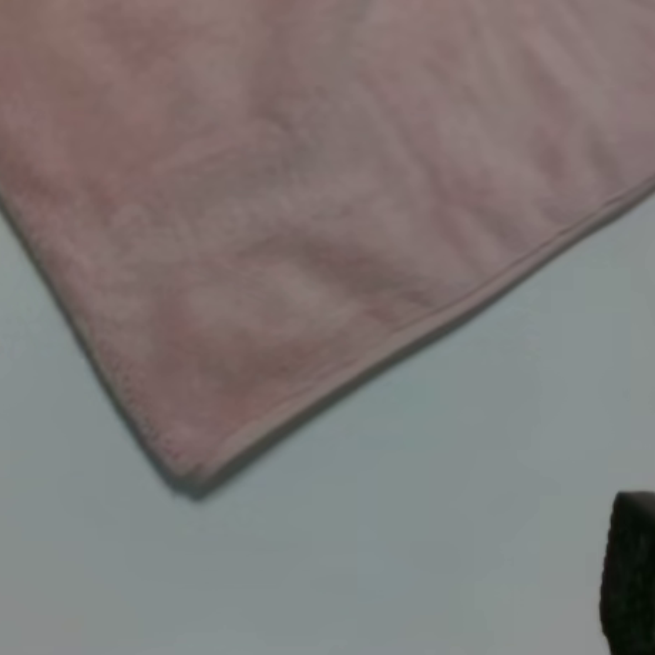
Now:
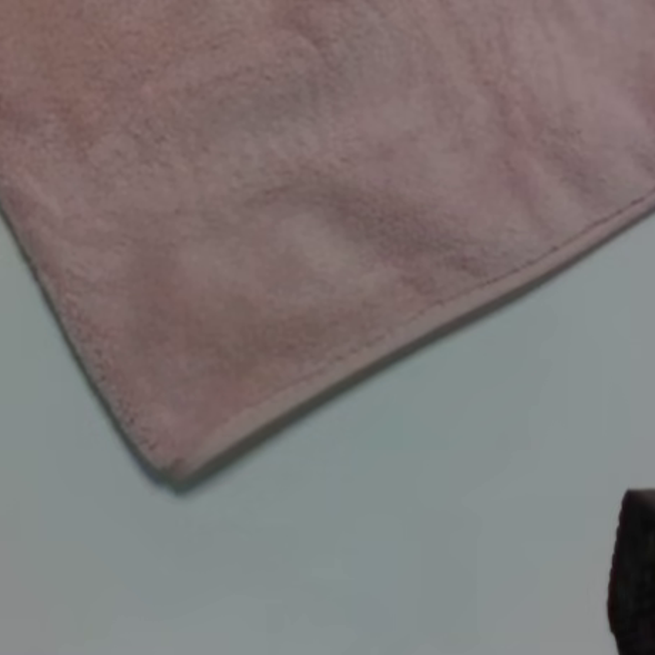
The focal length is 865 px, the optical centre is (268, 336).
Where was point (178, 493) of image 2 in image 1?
[195, 498]
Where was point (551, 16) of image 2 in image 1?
[464, 103]
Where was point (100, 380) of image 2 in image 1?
[128, 404]
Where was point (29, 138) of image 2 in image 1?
[63, 210]
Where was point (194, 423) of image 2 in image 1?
[208, 435]
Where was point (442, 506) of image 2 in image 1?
[415, 502]
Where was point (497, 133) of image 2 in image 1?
[432, 193]
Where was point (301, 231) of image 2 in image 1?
[284, 275]
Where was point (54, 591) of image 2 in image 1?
[96, 590]
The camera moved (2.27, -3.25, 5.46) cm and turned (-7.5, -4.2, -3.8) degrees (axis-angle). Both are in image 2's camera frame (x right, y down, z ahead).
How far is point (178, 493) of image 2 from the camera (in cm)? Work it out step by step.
Same point in image 1: (195, 498)
Lens distortion: small
Corrected for the turn = (195, 498) rotated by (7.5, 4.2, 3.8) degrees = (253, 380)
Disparity in y = 380 - 493 = -113 px
Pixels from centre = 380 - 336 = 44 px
Depth = (focal length * move down - pixels from centre * move ahead) / disparity = (865 * (-3.25) - 44 * 5.46) / (-113) = (-2811.25 - 240.24) / (-113) = -3051.49 / (-113) = 27.0 cm
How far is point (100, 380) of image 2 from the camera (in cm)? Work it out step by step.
Same point in image 1: (128, 404)
Lens distortion: small
Corrected for the turn = (128, 404) rotated by (7.5, 4.2, 3.8) degrees = (192, 283)
Disparity in y = 283 - 380 = -97 px
Pixels from centre = 283 - 336 = -53 px
Depth = (focal length * move down - pixels from centre * move ahead) / disparity = (865 * (-3.25) - (-53) * 5.46) / (-97) = (-2811.25 - (-289.38)) / (-97) = -2521.87 / (-97) = 26.0 cm
